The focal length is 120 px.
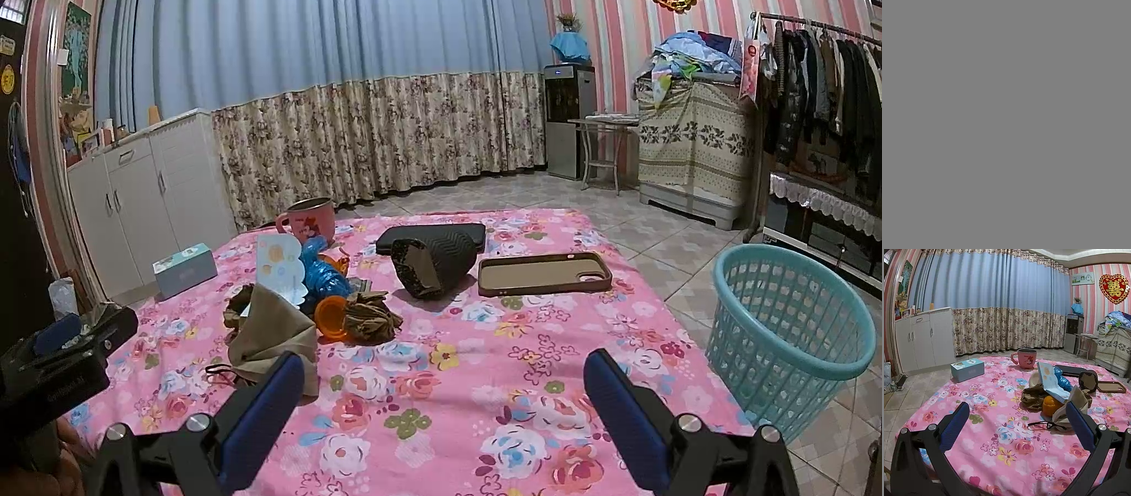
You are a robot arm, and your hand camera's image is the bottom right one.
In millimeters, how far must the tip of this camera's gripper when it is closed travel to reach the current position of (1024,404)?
150

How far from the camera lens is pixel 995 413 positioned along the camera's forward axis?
24.4 centimetres

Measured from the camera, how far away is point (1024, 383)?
1.206 ft

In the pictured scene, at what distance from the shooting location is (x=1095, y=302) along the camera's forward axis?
1.828 m

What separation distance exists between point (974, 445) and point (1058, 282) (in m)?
3.501

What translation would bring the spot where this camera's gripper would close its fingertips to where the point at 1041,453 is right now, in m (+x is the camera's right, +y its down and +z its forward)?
(0.040, 0.097, 0.017)

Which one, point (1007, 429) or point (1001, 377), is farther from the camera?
point (1001, 377)

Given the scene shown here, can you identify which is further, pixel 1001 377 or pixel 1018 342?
pixel 1018 342

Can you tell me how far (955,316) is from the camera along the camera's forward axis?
187.0cm

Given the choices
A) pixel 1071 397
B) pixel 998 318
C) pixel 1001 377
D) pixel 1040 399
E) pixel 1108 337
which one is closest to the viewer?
pixel 1071 397

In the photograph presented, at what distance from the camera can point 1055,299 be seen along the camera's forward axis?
236.8cm

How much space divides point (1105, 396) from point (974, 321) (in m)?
2.296

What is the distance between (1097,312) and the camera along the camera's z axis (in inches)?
73.84

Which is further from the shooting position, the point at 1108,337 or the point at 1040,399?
the point at 1108,337

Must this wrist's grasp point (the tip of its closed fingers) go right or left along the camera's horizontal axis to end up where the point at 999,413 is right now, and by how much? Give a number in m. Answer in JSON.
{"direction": "left", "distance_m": 0.028}

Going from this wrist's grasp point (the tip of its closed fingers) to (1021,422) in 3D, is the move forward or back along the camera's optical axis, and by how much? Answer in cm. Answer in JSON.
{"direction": "forward", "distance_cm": 8.8}

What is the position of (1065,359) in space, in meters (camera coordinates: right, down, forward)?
(1.154, -0.264, 2.150)

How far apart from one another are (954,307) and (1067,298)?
2843 mm

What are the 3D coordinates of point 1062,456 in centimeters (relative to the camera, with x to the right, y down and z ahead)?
(8.3, 13.5, 13.5)

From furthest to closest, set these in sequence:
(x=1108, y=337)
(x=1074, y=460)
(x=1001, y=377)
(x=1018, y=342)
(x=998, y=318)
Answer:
(x=1018, y=342), (x=998, y=318), (x=1108, y=337), (x=1001, y=377), (x=1074, y=460)

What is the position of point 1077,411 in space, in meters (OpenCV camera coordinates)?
(0.058, 0.033, 0.082)

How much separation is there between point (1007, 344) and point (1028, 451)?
2.476 metres

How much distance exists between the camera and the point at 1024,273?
6.308 ft

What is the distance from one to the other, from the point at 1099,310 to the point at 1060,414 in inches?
118.31

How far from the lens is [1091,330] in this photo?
2.194 meters

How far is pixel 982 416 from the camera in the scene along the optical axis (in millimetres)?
233

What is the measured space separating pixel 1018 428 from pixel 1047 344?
2.922 m
